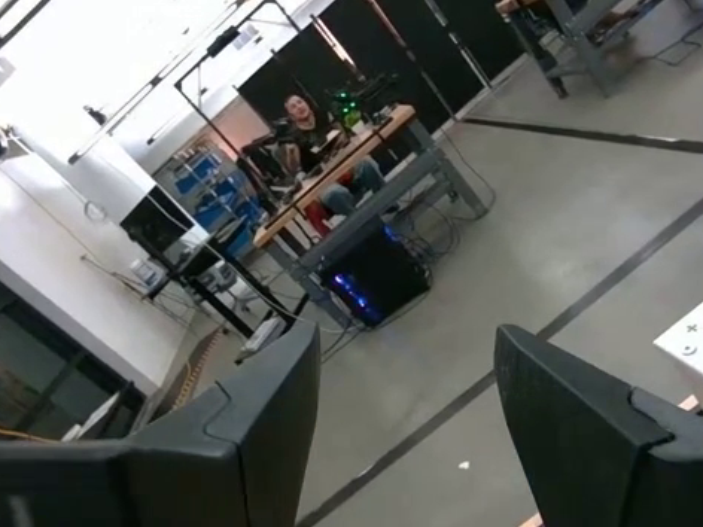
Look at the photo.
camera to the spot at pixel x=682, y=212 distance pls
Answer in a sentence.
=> I'd estimate 187 cm.
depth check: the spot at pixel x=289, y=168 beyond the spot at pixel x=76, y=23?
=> No.
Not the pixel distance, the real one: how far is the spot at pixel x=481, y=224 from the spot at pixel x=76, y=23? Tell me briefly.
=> roughly 400 cm
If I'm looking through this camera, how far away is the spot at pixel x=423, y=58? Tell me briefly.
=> About 486 cm from the camera.
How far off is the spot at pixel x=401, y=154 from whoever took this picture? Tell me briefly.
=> Close to 312 cm.
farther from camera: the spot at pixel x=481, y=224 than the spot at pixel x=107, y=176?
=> No.
